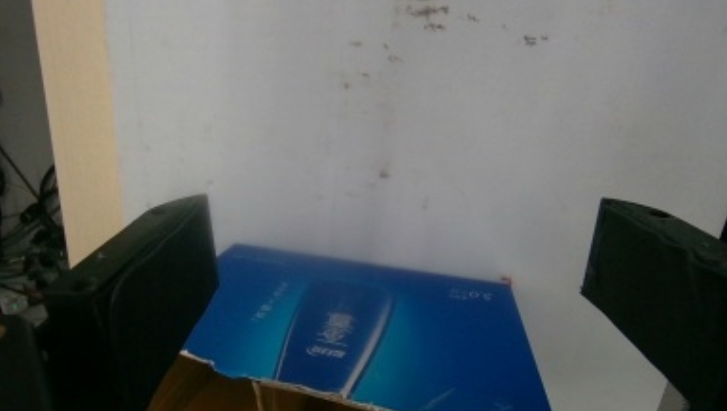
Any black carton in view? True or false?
false
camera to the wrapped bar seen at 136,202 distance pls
not in the image
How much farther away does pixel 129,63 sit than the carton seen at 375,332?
approx. 7.9 cm
